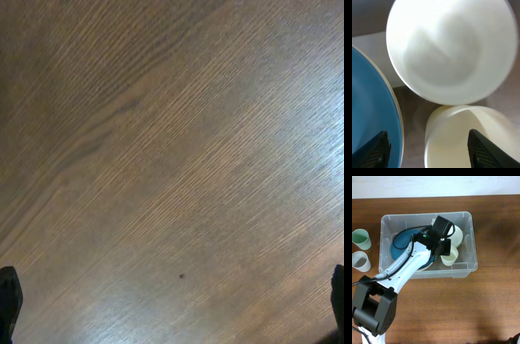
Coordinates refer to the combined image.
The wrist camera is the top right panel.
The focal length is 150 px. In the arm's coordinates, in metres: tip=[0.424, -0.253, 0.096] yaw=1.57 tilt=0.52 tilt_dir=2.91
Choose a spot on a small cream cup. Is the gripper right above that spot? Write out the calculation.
Small cream cup: at (458, 135)
Spot straight below the gripper: (419, 113)
Offset right in the image ≈ 0.050 m
Offset up in the image ≈ -0.028 m
Image right, in the arm's axes = (cos(yaw), sin(yaw)) = (cos(1.57), sin(1.57)) = (0.001, 1.000)
Image up, in the arm's axes = (-sin(yaw), cos(yaw)) = (-1.000, 0.001)
Move = offset right · image right + offset up · image up = 0.050 · (0.001, 1.000) + (-0.028) · (-1.000, 0.001) = (0.028, 0.050) m
Goal = tip + move = (0.424, -0.253) + (0.028, 0.050) = (0.452, -0.203) m
Length of the move = √(0.028² + 0.050²) = 0.057 m
Lined up (within 0.02 m)? 0.057 ≥ 0.02, so no
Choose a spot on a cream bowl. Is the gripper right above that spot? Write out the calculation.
Cream bowl: at (453, 46)
Spot straight below the gripper: (419, 113)
Offset right in the image ≈ 0.039 m
Offset up in the image ≈ 0.084 m
Image right, in the arm's axes = (cos(yaw), sin(yaw)) = (cos(1.57), sin(1.57)) = (0.001, 1.000)
Image up, in the arm's axes = (-sin(yaw), cos(yaw)) = (-1.000, 0.001)
Move = offset right · image right + offset up · image up = 0.039 · (0.001, 1.000) + 0.084 · (-1.000, 0.001) = (-0.084, 0.039) m
Goal = tip + move = (0.424, -0.253) + (-0.084, 0.039) = (0.340, -0.214) m
Length of the move = √((-0.084)² + 0.039²) = 0.093 m
Lined up (within 0.02 m)? 0.093 ≥ 0.02, so no
